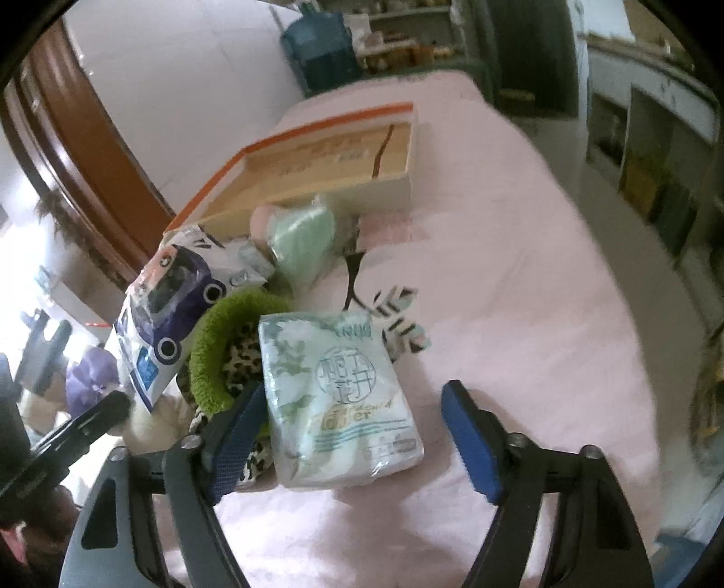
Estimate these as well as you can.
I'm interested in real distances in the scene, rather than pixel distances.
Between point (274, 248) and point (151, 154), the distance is 396 mm.
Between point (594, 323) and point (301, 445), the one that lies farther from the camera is point (594, 323).
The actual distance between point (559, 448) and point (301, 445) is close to 106 mm.
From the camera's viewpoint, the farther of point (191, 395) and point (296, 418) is point (191, 395).
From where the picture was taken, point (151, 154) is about 320 mm away.
